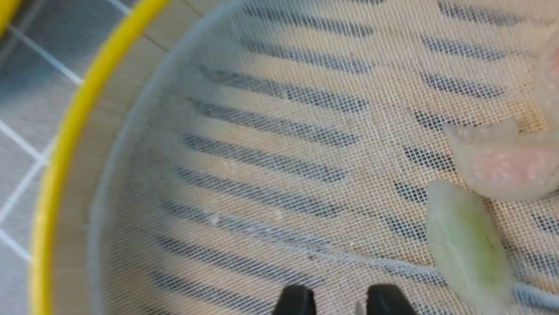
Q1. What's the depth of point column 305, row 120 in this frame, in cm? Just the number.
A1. 22.7

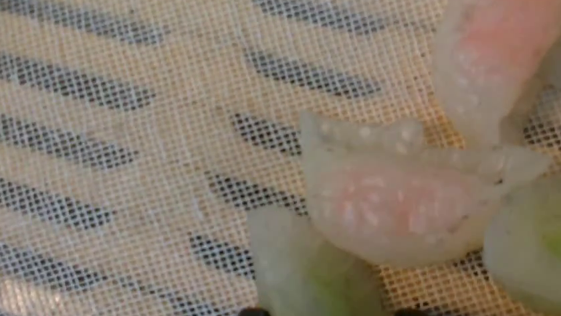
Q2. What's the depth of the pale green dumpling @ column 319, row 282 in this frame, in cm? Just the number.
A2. 11.1

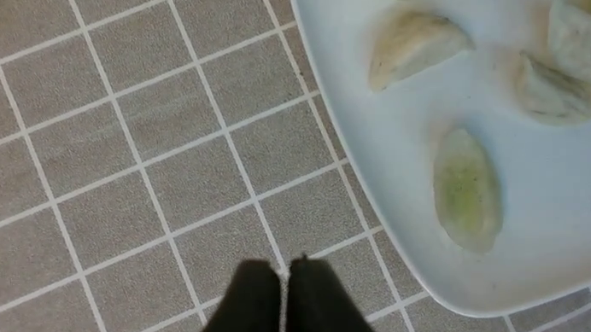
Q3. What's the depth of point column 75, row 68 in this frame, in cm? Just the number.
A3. 39.4

